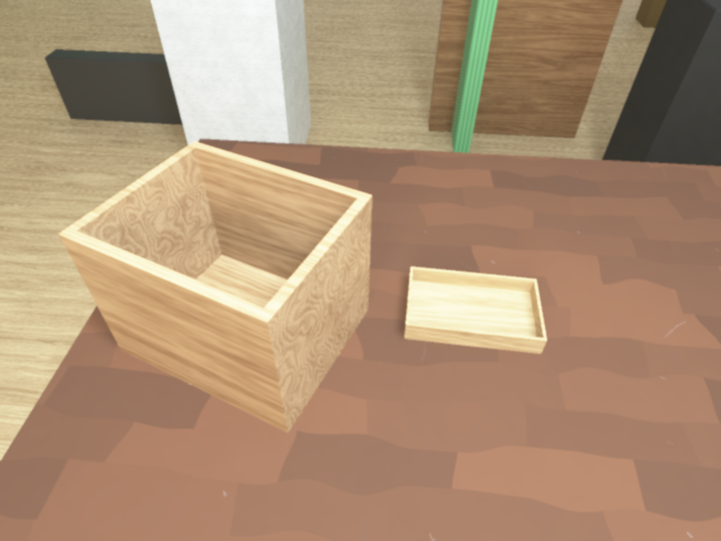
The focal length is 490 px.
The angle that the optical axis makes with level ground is 44 deg.
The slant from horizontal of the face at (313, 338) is 90 deg.
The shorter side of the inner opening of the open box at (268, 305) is 138 millimeters.
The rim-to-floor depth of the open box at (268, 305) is 138 millimeters.
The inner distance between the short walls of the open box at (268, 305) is 173 millimeters.
